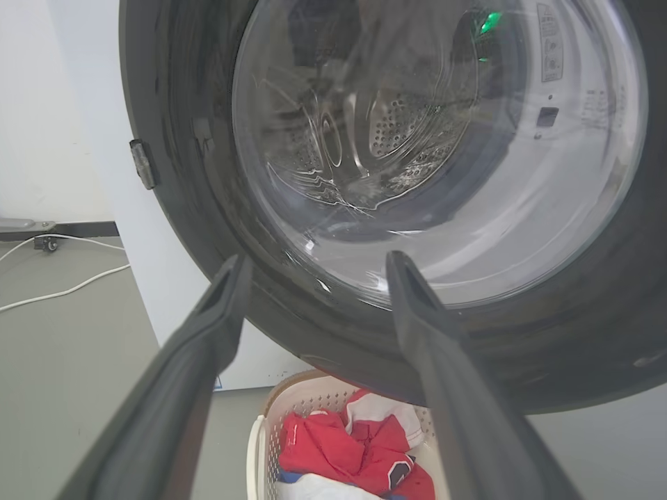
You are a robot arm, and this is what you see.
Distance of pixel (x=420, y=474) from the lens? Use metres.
It's 0.488 metres away.
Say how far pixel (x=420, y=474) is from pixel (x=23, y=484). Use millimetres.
It's about 582 millimetres.
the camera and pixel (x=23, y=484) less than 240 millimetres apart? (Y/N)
N
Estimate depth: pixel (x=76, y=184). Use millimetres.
932 millimetres.
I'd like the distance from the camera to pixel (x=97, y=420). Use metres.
Approximately 0.569 metres.
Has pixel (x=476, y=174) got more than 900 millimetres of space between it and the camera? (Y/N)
N
